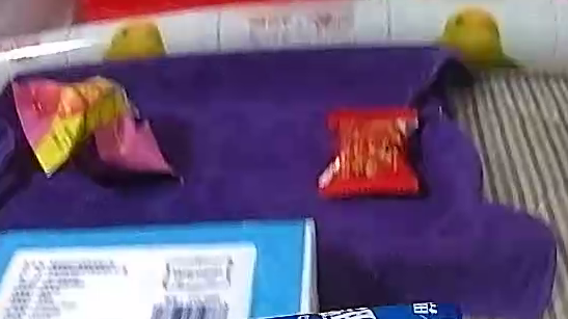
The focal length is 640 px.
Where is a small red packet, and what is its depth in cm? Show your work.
Pixel: (373, 153)
Opposite edges: (331, 154), (417, 151)
Size in pixels = sqrt((417 - 331)**2 + (154 - 151)**2) = 86 px
True size ~ 5.1 cm
Distance from the camera = focal length * true size / size in pixels = 640 * 5.1 / 86 = 38.0 cm
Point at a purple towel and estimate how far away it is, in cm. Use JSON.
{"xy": [257, 171], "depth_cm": 39.1}
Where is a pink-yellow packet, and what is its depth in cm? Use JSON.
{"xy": [85, 125], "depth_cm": 34.9}
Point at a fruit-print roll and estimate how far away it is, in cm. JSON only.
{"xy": [340, 31], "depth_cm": 44.6}
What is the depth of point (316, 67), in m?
0.445
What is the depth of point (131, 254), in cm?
26.2
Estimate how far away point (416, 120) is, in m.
0.397
